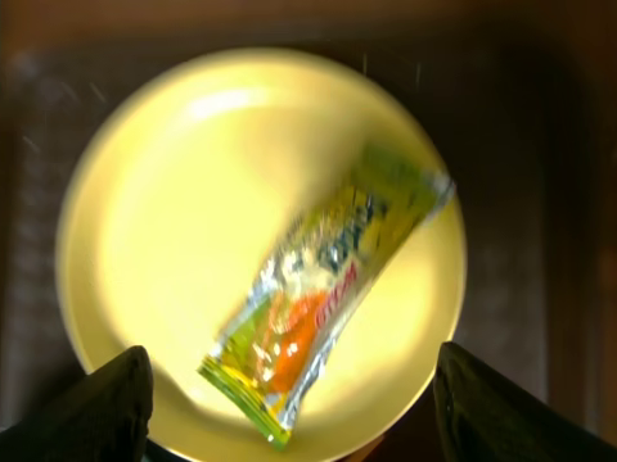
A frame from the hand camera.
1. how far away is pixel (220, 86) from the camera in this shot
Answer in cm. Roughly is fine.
19cm
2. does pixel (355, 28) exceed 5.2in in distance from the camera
yes
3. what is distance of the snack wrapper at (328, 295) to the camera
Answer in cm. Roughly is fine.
18cm
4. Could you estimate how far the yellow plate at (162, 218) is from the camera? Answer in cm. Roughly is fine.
21cm
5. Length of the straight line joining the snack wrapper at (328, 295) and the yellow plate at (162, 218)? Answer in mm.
92mm
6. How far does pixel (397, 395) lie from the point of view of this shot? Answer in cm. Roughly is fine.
18cm
